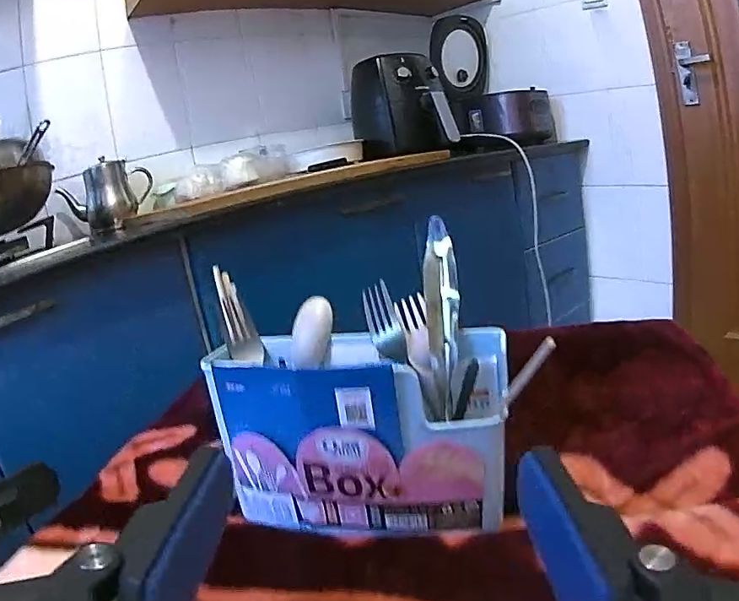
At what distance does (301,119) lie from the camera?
1412 mm

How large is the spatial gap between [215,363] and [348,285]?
24.93 inches

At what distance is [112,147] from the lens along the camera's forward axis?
1.084 m

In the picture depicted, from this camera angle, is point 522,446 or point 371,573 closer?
point 371,573

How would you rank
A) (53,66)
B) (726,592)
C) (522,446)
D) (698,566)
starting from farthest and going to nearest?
(53,66) > (522,446) > (698,566) > (726,592)

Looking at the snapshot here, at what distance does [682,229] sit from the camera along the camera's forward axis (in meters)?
1.277

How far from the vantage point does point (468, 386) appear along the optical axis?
32.1cm

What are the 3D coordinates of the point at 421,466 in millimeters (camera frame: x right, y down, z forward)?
(30, 97, 291)

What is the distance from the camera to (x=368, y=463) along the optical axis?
294mm

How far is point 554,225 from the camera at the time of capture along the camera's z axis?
139.8 cm

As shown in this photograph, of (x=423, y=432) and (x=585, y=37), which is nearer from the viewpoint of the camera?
(x=423, y=432)

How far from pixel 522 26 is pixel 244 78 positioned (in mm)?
900

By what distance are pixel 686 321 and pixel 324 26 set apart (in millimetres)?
1407

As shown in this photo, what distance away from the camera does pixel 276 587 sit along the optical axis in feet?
0.882

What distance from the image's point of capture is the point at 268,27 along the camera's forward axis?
1304 mm

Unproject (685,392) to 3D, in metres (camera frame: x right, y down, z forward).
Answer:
(0.269, 0.076, 0.377)

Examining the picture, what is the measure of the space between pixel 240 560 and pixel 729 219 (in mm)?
1434

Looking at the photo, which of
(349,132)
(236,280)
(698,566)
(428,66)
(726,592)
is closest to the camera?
(726,592)

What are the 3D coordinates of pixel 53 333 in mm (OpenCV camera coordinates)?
(-432, 42, 613)

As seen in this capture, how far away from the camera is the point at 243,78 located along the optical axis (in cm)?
128.0

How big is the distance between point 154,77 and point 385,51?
0.783 m

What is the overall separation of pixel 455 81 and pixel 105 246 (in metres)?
1.251

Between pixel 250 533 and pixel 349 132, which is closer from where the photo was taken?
pixel 250 533
